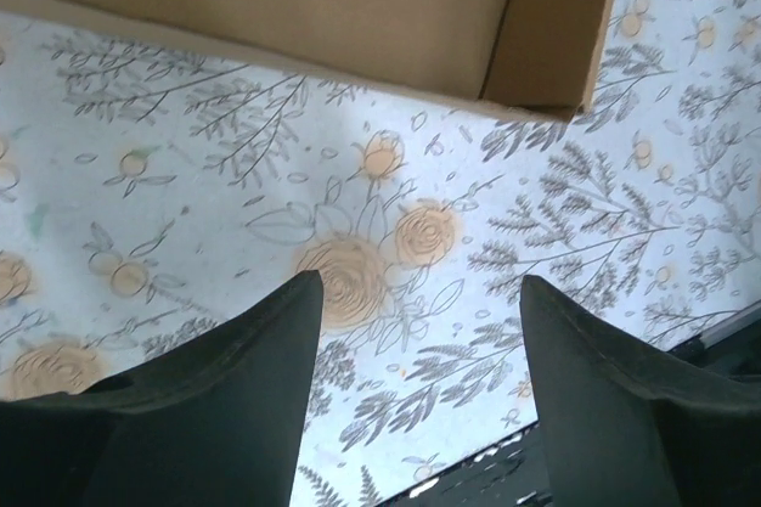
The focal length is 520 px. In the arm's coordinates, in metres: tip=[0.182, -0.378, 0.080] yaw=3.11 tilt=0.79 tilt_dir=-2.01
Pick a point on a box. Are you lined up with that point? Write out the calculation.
Box: at (449, 13)
Where the gripper would land if lowered straight down: (359, 238)
Error right in the picture ≈ 0.038 m
Error up in the picture ≈ 0.091 m
Picture right, in the arm's axes = (cos(yaw), sin(yaw)) = (cos(3.11), sin(3.11)) = (-1.000, 0.032)
Picture up, in the arm's axes = (-sin(yaw), cos(yaw)) = (-0.032, -1.000)
Move = error right * picture right + error up * picture up = 0.038 * (-1.000, 0.032) + 0.091 * (-0.032, -1.000) = (-0.041, -0.090) m
New position = tip + move = (0.182, -0.378) + (-0.041, -0.090) = (0.141, -0.468) m
Length of the move = sqrt((-0.041)^2 + (-0.090)^2) = 0.099 m
Lined up (within 0.02 m)? 0.099 >= 0.02, so no
